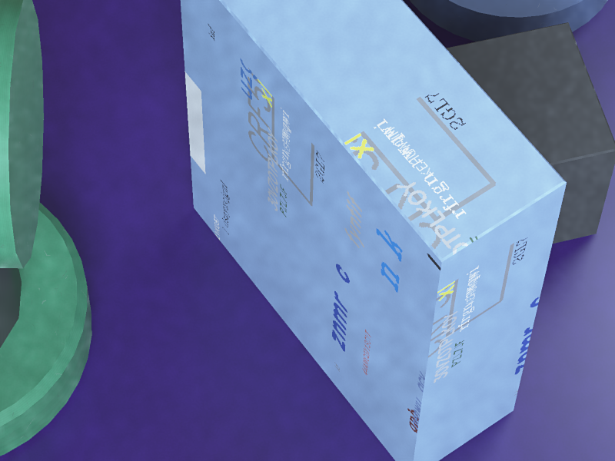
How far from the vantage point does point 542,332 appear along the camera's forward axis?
0.953 meters

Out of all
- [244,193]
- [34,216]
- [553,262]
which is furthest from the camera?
[553,262]

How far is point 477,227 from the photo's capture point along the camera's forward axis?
2.471 feet

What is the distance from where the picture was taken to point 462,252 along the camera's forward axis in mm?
752

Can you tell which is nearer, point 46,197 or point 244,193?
point 244,193

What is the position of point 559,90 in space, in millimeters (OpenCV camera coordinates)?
(109, -61, 927)

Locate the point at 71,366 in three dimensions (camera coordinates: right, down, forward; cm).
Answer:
(-10.1, 5.8, 91.3)

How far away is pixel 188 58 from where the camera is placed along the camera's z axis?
0.869 m

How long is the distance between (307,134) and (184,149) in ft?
0.688

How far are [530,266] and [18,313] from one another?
23.3cm

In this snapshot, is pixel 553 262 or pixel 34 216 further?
pixel 553 262

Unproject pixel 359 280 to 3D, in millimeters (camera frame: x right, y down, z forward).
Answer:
(20, 20, 834)

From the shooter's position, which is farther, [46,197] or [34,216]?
[46,197]

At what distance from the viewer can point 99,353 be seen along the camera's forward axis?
3.098 ft

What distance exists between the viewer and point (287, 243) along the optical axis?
0.888 meters

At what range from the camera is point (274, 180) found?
0.859 m

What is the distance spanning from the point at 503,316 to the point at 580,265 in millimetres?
148

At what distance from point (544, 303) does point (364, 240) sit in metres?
0.179

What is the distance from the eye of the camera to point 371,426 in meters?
0.924

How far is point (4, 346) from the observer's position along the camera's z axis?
90.6 cm

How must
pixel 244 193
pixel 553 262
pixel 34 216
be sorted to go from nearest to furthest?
pixel 34 216 → pixel 244 193 → pixel 553 262

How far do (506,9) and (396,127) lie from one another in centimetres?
25.3

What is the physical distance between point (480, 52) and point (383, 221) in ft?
0.605
